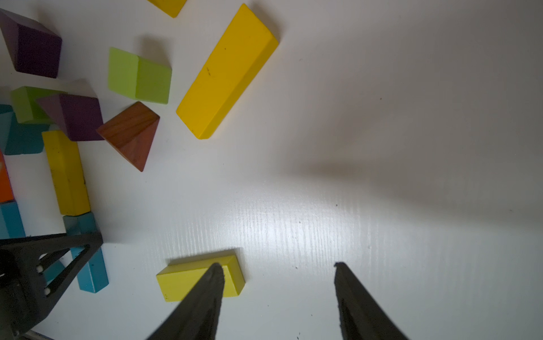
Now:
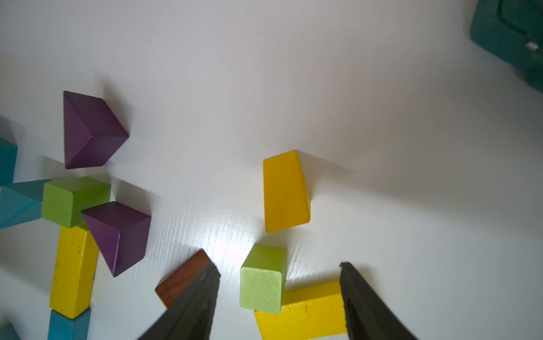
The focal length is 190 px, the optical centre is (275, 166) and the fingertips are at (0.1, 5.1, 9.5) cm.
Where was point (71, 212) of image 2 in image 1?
[30, 105]
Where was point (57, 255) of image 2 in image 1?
[49, 165]
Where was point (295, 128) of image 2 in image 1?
out of view
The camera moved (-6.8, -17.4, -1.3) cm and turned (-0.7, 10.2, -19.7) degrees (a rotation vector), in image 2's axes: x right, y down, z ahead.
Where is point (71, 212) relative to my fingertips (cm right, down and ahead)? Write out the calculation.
Match in image 1: (30, 105)
Lens distortion: small
Without the rotation = (30, 105) rotated by (0.7, -10.2, 19.7) degrees = (-38, -27)
Disparity in y = -27 - 212 = -239 px
Pixels from centre = -27 - 166 = -193 px
Depth = (focal length * move down - pixels from centre * move ahead) / disparity = (190 * (-17.4) - (-193) * (-1.3)) / (-239) = (-3306 - 250.9) / (-239) = -3556.9 / (-239) = 14.9 cm
Right of the camera: about -16.0 cm
Down from the camera: about 3.4 cm
Offset = (right, down, depth) - fingertips = (-16.0, 3.4, 14.9) - (0.1, 5.1, 9.5) = (-16.1, -1.7, 5.4) cm
Would closing now pinch that exact spot? no
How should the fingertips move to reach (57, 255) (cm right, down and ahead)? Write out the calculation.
Match in image 1: (49, 165)
Lens distortion: small
Without the rotation = (49, 165) rotated by (0.7, -10.2, 19.7) degrees = (-36, 57)
Disparity in y = 57 - 255 = -198 px
Pixels from centre = 57 - 166 = -109 px
Depth = (focal length * move down - pixels from centre * move ahead) / disparity = (190 * (-17.4) - (-109) * (-1.3)) / (-198) = (-3306 - 141.7) / (-198) = -3447.7 / (-198) = 17.4 cm
Right of the camera: about -20.0 cm
Down from the camera: about 7.6 cm
Offset = (right, down, depth) - fingertips = (-20.0, 7.6, 17.4) - (0.1, 5.1, 9.5) = (-20.1, 2.5, 7.9) cm
Would closing now pinch that exact spot? no
